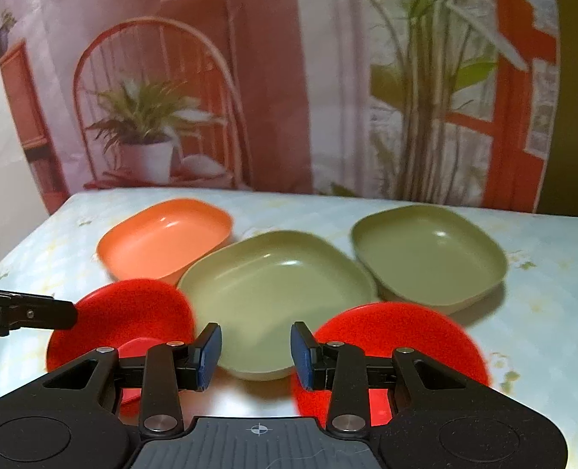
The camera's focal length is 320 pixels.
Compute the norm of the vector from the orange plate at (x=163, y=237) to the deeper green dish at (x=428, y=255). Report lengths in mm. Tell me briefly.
The distance is about 307 mm.

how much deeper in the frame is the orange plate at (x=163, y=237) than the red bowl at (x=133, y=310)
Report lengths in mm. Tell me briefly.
Just about 135 mm.

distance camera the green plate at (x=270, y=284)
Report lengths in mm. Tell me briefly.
Around 292 mm.

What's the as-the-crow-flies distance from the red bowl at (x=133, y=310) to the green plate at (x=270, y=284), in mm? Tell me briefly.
Close to 125 mm.

